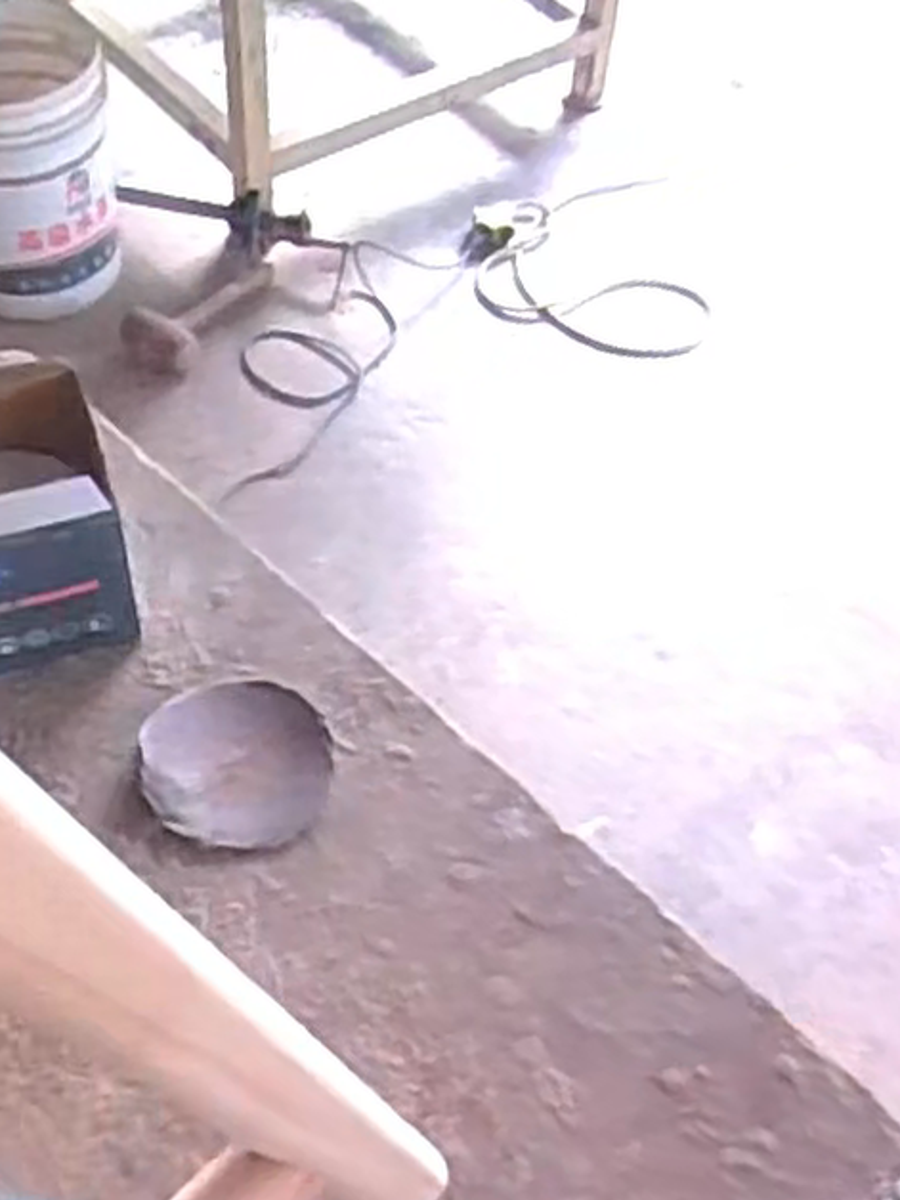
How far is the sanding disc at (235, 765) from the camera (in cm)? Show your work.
Endpoints: (137, 764), (334, 764)
True size: about 11.4 cm
Size in the image = 334 - 137 = 197 px
Focal length: about 1370 px
Distance = focal length * true size / size in the image = 1370 * 11.4 / 197 = 79.3 cm
